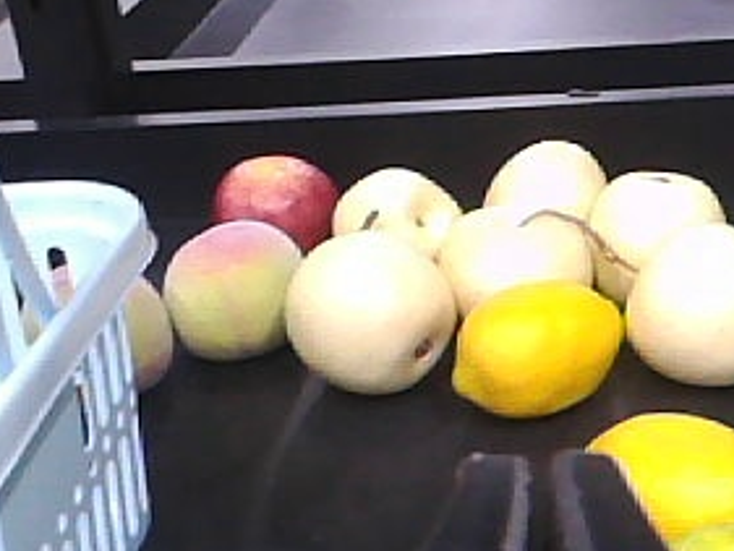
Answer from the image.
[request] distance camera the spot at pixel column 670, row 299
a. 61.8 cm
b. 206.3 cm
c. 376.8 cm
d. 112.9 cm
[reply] a
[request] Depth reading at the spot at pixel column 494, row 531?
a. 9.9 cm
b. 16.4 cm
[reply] a
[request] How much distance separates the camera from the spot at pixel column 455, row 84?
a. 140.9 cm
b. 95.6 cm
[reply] b
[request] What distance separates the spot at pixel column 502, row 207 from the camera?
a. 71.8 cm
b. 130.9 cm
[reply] a
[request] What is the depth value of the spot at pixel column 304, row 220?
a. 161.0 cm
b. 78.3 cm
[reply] b
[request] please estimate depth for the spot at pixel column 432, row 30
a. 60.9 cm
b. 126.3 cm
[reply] b
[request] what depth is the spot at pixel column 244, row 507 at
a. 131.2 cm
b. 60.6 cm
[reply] b
